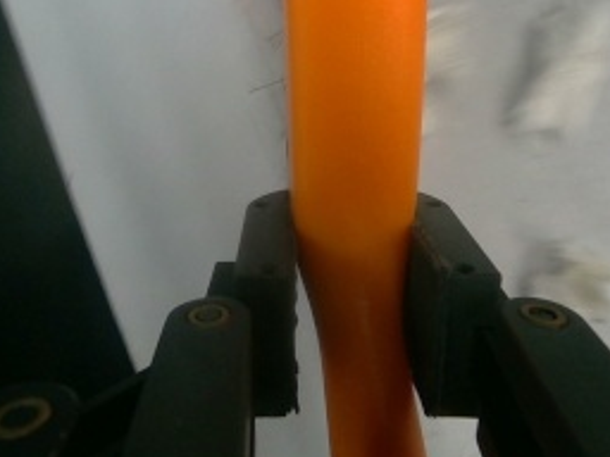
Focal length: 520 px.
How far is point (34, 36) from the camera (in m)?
0.187
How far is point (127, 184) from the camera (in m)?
0.184
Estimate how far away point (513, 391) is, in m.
0.064
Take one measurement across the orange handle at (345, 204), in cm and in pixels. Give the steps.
Actual size ~ 2.1 cm
Opposite edges: (295, 204), (414, 204)
Apparent size = 414 - 295 = 119 px
